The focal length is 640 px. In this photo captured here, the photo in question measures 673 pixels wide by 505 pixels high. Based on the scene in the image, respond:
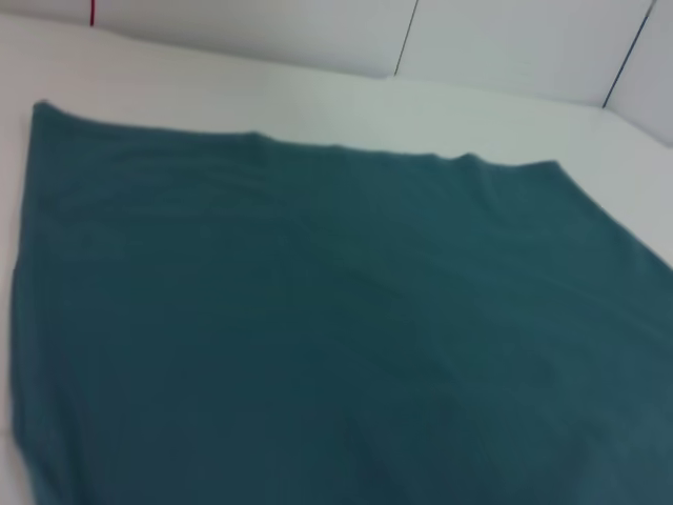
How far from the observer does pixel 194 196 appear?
0.474 metres

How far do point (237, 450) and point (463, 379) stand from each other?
0.146 meters

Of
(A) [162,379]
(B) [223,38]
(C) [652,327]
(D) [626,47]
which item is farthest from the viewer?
(D) [626,47]

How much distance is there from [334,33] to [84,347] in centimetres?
62.8

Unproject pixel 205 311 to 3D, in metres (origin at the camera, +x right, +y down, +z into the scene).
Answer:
(-0.071, 0.032, 0.368)

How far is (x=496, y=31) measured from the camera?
90.8 centimetres

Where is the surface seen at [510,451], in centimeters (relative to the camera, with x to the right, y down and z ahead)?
(9.4, 10.1, 33.5)

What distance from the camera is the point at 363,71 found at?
0.877 m

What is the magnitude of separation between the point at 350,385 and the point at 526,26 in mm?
747

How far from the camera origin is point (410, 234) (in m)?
0.507

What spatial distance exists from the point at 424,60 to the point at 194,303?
64.3 centimetres

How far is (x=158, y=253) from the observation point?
40.4cm

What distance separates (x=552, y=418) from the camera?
365 mm

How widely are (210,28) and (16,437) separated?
0.623 metres

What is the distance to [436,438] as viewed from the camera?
0.330 m

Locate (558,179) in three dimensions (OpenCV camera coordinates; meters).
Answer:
(0.242, -0.082, 0.681)

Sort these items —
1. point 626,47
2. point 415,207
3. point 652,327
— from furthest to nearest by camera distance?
point 626,47 > point 415,207 > point 652,327

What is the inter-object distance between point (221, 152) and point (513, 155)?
36.6cm

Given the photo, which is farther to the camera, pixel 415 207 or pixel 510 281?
pixel 415 207

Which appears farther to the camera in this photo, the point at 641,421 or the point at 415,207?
the point at 415,207

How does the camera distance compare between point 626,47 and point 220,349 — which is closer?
point 220,349

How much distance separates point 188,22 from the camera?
2.541 ft

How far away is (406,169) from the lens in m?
0.608
